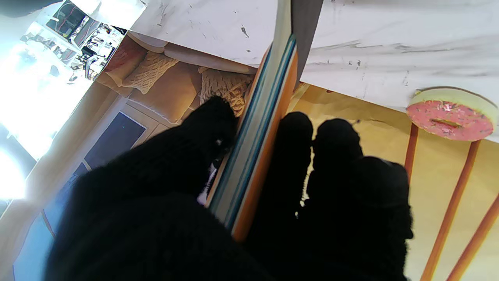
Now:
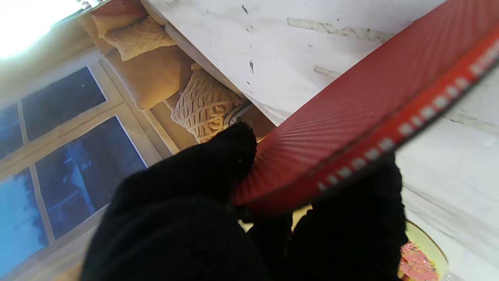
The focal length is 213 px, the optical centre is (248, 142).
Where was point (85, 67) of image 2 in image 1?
[118, 113]
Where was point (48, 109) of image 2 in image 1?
[106, 156]
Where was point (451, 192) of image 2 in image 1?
[454, 26]
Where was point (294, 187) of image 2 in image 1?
moved
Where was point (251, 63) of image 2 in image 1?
[242, 28]
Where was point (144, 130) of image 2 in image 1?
hidden
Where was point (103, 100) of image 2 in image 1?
[143, 129]
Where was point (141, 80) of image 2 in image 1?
[164, 101]
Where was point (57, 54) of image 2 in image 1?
[95, 114]
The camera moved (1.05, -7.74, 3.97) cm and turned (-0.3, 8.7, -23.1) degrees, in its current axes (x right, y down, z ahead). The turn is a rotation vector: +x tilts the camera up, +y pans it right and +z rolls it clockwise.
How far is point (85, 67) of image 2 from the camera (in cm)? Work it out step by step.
In image 1: (118, 113)
Lens distortion: small
Corrected for the turn = (118, 113) rotated by (0.3, -8.7, 23.1) degrees = (95, 48)
Disparity in y = 48 - 67 = -19 px
Pixels from centre = 48 - 142 = -94 px
Depth = (focal length × move down - pixels from centre × move ahead) / disparity = (213 × (-7.74) - (-94) × 3.97) / (-19) = (-1648.62 - (-373.18)) / (-19) = -1275.44 / (-19) = 67.1 cm
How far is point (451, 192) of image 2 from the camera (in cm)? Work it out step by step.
In image 1: (454, 26)
Lens distortion: too large to triangulate
Depth by eye ≈ 19.1 cm
